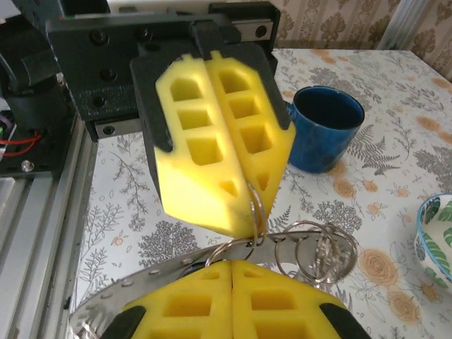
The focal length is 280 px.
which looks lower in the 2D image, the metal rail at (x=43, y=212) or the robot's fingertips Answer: the robot's fingertips
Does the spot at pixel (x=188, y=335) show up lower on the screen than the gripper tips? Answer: yes
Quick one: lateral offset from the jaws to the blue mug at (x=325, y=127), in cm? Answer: right: 11.0cm
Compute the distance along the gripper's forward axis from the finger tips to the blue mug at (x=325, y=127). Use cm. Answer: 23.0cm
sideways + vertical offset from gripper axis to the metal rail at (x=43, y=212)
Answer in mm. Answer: left: 206mm, then down: 101mm
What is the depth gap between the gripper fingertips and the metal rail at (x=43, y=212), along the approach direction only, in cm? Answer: 18.8cm
